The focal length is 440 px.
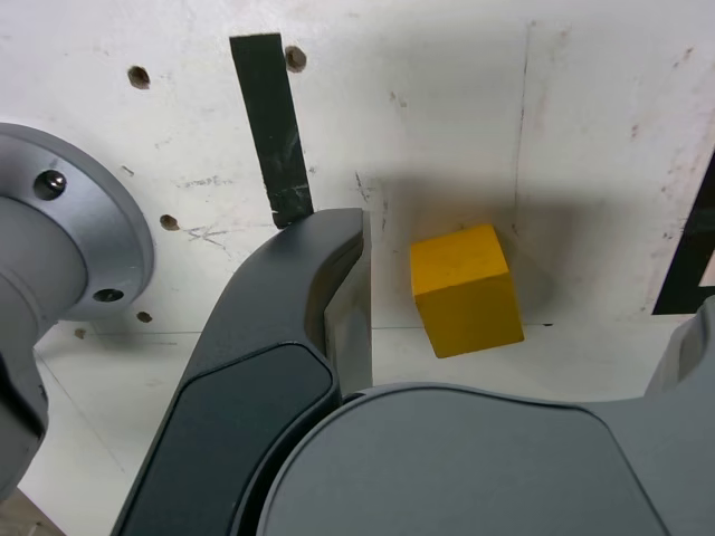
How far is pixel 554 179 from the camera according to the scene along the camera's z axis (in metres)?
0.189

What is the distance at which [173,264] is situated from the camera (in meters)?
0.222

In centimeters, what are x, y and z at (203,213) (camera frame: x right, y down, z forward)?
(-7.1, -2.6, 20.5)

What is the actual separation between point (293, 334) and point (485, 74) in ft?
0.452

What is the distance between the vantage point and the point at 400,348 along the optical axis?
0.251 metres

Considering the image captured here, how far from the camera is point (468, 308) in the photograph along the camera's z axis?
176mm

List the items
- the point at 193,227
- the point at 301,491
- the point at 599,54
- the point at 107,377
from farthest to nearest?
1. the point at 107,377
2. the point at 193,227
3. the point at 599,54
4. the point at 301,491

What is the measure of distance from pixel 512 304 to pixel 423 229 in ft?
0.179

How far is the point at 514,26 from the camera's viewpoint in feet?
0.513

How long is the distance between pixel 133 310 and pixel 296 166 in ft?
0.424

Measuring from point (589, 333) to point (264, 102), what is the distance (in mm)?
205

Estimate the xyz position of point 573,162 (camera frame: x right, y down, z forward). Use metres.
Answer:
(0.094, -0.045, 0.184)

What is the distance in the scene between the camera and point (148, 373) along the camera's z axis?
0.892 ft

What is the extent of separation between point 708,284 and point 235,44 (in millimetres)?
244

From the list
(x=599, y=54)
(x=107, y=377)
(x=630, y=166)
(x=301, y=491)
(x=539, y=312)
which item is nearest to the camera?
(x=301, y=491)

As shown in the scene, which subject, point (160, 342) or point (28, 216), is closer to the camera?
point (28, 216)

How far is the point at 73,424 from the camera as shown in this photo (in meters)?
0.306

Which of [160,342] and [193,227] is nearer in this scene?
[193,227]

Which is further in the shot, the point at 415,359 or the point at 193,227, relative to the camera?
the point at 415,359

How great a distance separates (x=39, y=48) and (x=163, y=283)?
0.114 metres

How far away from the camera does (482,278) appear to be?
0.167 meters

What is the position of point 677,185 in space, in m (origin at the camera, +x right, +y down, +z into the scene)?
(0.141, -0.036, 0.187)

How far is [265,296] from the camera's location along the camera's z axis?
0.087 m
